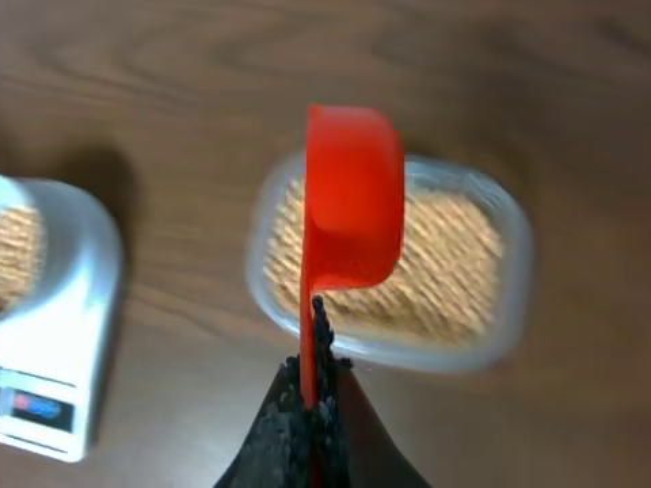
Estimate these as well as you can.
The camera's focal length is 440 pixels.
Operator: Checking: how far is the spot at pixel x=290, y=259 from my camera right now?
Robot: about 11.3 inches
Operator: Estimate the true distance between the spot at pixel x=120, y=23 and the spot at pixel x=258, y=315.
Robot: about 12.2 inches
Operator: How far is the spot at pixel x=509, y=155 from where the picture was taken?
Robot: about 13.2 inches
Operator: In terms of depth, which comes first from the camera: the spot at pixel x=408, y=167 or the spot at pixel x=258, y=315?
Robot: the spot at pixel x=408, y=167
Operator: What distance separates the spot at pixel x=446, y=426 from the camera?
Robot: about 12.4 inches
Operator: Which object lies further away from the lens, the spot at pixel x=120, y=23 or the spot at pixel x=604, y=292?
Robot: the spot at pixel x=120, y=23
